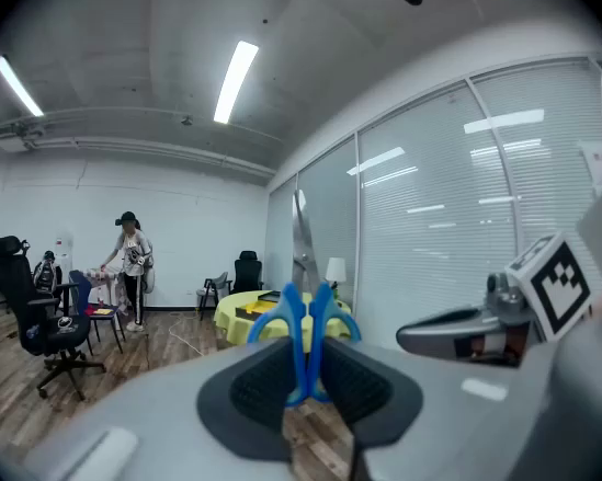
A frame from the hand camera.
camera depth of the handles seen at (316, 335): 0.1 m
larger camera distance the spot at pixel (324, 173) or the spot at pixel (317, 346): The spot at pixel (324, 173)
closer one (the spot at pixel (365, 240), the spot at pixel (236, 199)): The spot at pixel (365, 240)
